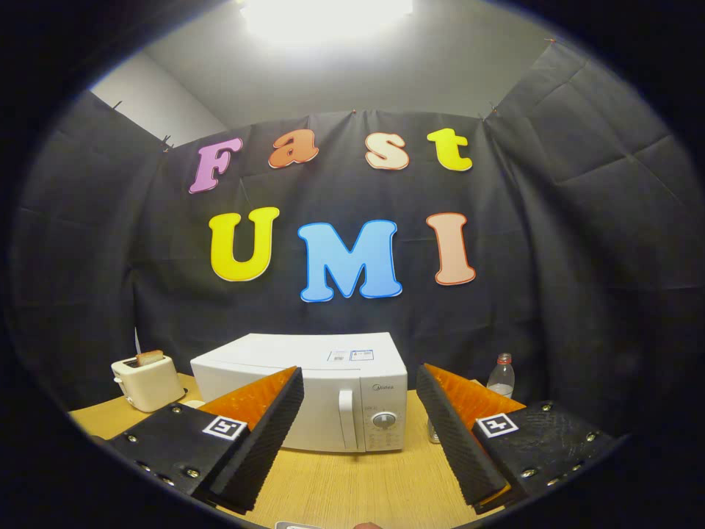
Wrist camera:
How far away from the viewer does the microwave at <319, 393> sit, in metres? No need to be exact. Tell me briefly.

From the viewpoint of this photo, the microwave at <319, 393> is 0.31 m away.

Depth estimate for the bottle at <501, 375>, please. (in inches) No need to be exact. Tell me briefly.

The range from the camera to the bottle at <501, 375> is 14 in.

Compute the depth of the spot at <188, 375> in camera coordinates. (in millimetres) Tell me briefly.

The camera is separated from the spot at <188, 375> by 704 mm.

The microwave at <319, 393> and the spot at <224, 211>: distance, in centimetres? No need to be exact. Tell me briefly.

The distance separating the microwave at <319, 393> and the spot at <224, 211> is roughly 87 cm.

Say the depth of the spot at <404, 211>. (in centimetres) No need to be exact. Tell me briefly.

The estimated depth of the spot at <404, 211> from the camera is 82 cm.

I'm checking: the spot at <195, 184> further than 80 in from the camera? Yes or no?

No.

